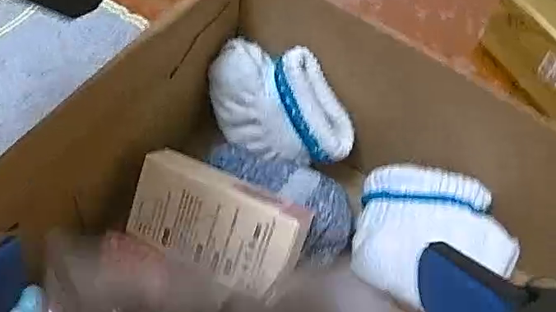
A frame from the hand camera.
To grasp the cardboard box at pixel (219, 222), the gripper must open about 0.043 metres.
The physical width of the white cloth at pixel (278, 107) comes out to 0.072 metres.
The longest visible dimension of the cardboard box at pixel (219, 222) is 0.080 metres.
From the lens, the white cloth at pixel (278, 107) is about 0.307 metres away.
